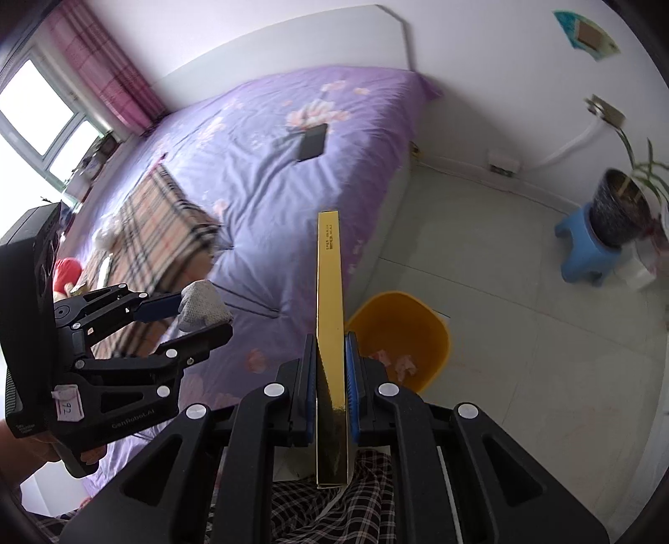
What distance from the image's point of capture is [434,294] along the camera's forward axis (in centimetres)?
86.5

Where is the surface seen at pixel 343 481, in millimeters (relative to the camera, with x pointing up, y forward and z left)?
(-82, 78, -4)

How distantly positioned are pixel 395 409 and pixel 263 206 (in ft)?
1.93

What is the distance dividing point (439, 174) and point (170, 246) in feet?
3.75

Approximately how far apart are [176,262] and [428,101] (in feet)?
3.14

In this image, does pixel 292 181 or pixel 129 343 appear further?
pixel 292 181

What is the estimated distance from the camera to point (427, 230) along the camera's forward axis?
968 millimetres

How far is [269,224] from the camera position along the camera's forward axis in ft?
1.80

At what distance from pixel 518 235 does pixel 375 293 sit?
0.65 meters

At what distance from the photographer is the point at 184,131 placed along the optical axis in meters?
1.11

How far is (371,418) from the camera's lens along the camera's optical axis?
7.2 centimetres

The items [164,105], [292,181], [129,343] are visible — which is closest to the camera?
[129,343]

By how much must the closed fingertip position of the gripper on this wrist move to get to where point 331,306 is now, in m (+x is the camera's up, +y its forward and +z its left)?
(0.022, -0.008, 0.002)

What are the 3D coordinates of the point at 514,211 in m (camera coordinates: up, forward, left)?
(0.275, 0.891, -0.781)

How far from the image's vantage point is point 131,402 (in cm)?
8.4

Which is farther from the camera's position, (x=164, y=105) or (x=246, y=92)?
(x=164, y=105)

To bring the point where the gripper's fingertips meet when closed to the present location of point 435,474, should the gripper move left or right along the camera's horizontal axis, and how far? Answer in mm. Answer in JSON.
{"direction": "right", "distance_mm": 24}

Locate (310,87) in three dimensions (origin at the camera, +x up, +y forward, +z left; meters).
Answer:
(0.703, 0.776, 0.086)

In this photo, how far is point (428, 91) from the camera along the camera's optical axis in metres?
0.70

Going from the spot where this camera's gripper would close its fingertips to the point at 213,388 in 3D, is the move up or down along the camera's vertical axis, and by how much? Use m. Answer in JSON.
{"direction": "down", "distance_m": 0.183}

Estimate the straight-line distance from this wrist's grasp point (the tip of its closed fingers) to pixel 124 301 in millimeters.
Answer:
155

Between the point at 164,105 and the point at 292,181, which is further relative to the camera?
the point at 164,105

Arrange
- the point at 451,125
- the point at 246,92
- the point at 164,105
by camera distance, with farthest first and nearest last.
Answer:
the point at 164,105, the point at 246,92, the point at 451,125

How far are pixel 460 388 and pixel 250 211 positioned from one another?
0.82 meters

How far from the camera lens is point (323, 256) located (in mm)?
139

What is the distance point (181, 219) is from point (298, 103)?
751 mm
